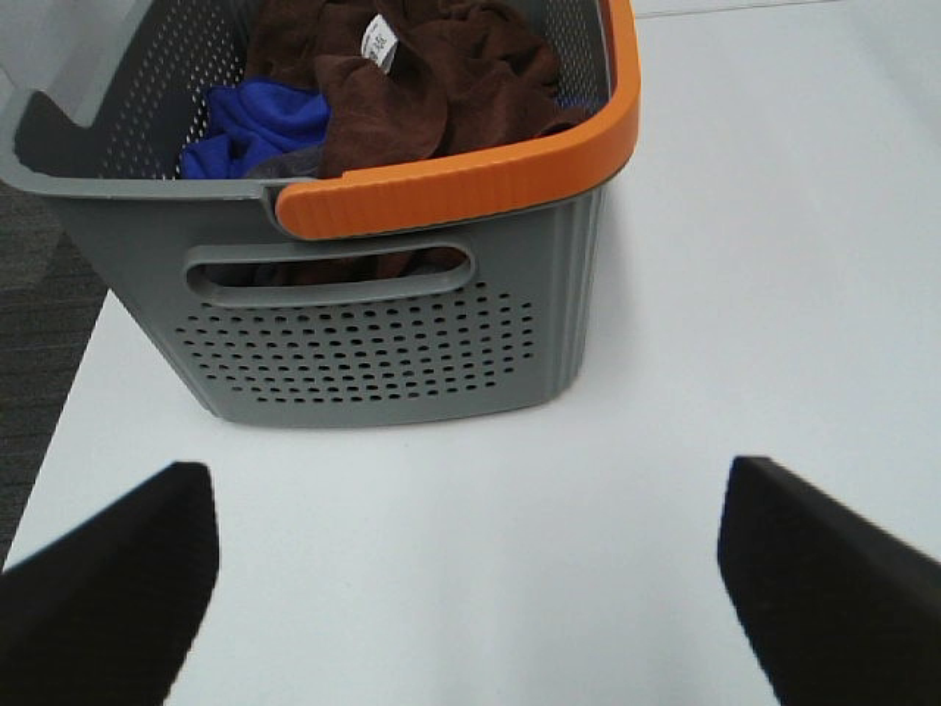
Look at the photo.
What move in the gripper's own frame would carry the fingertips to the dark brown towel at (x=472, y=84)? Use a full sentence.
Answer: To touch the dark brown towel at (x=472, y=84), the robot must shift its gripper 0.9 centimeters to the right, 4.8 centimeters up and 38.8 centimeters forward.
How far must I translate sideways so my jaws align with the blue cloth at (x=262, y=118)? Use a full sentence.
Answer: For the fingers to line up with the blue cloth, the hand should shift 12.4 centimeters to the left.
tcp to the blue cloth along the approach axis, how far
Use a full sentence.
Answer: Along the tool axis, the blue cloth sits beyond the tool tip by 37.7 centimeters.
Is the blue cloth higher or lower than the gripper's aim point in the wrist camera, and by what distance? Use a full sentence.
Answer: In the wrist view, the vertical jog that puts the tool tip in line with the blue cloth is 2.8 centimeters up.
